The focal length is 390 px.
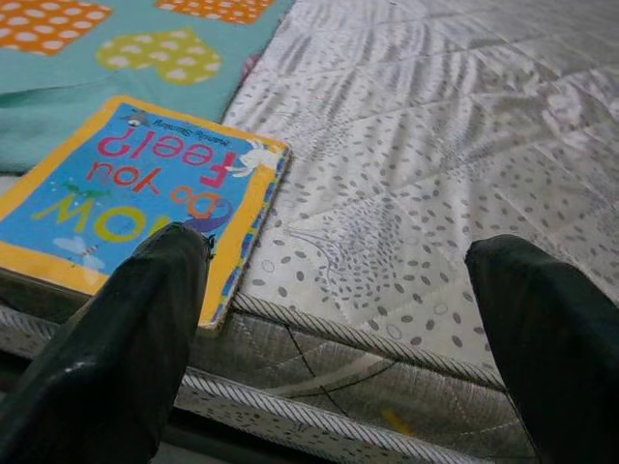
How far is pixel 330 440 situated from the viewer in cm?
29.9

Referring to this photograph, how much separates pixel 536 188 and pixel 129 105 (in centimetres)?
38.7

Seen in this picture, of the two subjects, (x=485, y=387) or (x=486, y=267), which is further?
(x=485, y=387)

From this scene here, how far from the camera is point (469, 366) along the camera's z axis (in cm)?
25.4

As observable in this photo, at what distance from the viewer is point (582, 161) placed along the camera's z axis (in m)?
0.42

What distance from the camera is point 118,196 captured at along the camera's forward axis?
0.28 meters

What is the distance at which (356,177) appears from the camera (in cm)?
35.3

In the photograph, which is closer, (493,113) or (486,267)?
(486,267)

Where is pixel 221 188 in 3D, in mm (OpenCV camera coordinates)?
(-70, -32, 306)

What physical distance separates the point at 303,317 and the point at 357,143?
0.19 meters

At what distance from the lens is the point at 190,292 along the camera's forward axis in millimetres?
84

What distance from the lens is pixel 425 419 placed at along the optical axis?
0.26 meters

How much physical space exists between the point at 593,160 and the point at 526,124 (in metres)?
0.08

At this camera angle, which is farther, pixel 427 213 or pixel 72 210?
pixel 427 213

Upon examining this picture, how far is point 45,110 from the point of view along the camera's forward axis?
334mm

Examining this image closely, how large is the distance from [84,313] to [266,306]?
203 mm

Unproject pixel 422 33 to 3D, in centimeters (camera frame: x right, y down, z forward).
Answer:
(16.2, -28.8, 57.4)

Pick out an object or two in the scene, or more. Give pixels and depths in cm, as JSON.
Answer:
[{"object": "book", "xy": [135, 198], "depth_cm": 28.4}, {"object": "mattress", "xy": [435, 194], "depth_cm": 35.2}]
